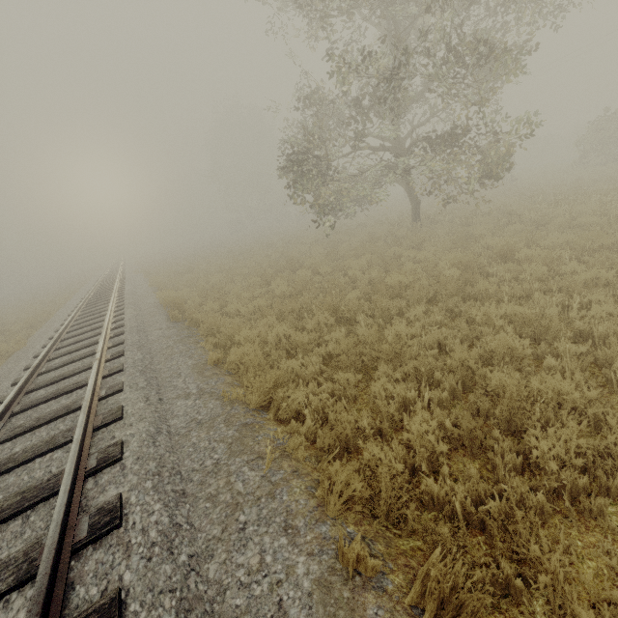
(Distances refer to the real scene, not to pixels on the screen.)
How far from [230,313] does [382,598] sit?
27.8 ft

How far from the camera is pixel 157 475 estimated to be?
355 cm

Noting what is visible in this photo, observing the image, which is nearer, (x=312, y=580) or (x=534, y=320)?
(x=312, y=580)

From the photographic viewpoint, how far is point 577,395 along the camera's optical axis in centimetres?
325

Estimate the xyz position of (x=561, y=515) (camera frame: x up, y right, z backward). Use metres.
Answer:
(-1.86, 2.28, -2.79)

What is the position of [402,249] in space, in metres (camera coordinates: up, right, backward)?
(2.28, 3.57, -11.84)

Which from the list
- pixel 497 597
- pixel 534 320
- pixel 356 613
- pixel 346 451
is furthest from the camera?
pixel 534 320

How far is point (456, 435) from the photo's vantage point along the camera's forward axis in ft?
11.2

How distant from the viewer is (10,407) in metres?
5.99

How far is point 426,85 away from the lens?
1370cm

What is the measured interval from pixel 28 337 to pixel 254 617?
17.8 meters

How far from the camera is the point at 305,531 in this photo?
2701 millimetres

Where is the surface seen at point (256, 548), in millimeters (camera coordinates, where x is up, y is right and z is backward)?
(-2025, -444, -2607)

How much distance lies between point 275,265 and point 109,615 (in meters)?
14.1

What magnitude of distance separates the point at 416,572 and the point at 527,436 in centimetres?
173

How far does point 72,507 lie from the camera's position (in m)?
3.22

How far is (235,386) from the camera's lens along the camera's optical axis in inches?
207

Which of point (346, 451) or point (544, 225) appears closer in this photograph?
point (346, 451)

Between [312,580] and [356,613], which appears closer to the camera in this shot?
[356,613]

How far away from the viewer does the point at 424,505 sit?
3160 mm

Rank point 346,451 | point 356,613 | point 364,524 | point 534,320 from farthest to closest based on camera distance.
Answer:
point 534,320
point 346,451
point 364,524
point 356,613

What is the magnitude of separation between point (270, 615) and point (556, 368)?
442 centimetres
